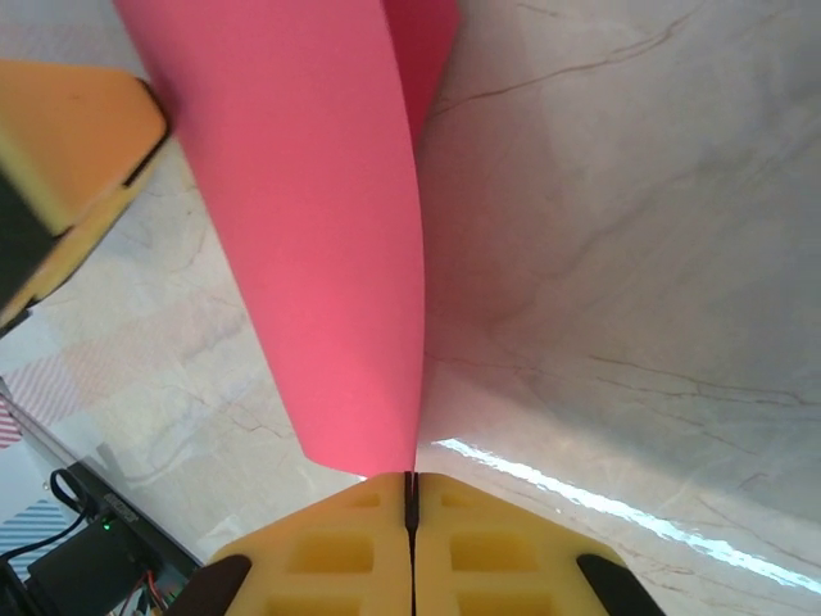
- How far ahead of the fingertips, in the direction they point, is the pink sheet near (x=280, y=90) in inches?
- 2in
- Sideways move to line up with the pink sheet near (x=280, y=90), please. (Unit: inches)
- 1in to the left
- In the eye-in-hand camera, how far vertically is the pink sheet near (x=280, y=90) from the gripper's approach line in inches?
- 3in up
